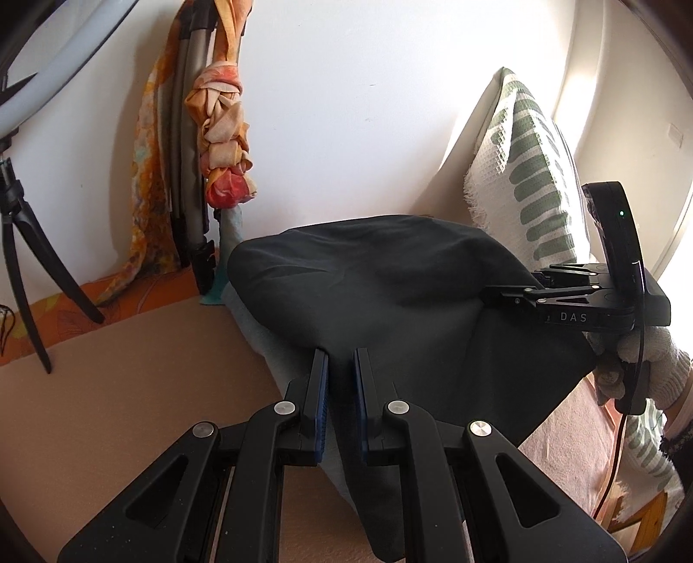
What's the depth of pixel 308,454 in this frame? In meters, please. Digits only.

0.063

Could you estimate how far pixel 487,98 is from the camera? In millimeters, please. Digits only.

383

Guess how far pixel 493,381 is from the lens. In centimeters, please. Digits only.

15.9

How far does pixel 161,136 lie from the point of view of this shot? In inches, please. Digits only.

6.8

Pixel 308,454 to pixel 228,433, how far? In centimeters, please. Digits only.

2.5

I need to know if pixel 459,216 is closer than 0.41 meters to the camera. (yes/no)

no

